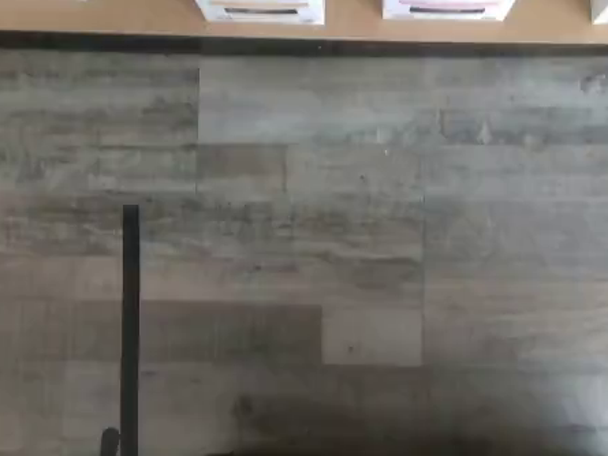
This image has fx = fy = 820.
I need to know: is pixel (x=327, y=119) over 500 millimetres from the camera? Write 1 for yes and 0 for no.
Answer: 1
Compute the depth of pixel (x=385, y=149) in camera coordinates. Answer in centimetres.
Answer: Roughly 88.5 centimetres from the viewpoint.
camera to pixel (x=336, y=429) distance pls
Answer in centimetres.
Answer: I'd estimate 87.0 centimetres.
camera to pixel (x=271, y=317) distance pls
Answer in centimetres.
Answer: About 88.3 centimetres.
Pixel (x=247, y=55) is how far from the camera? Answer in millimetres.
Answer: That's 902 millimetres.
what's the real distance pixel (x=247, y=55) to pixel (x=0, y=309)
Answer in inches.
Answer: 15.2 inches or so.
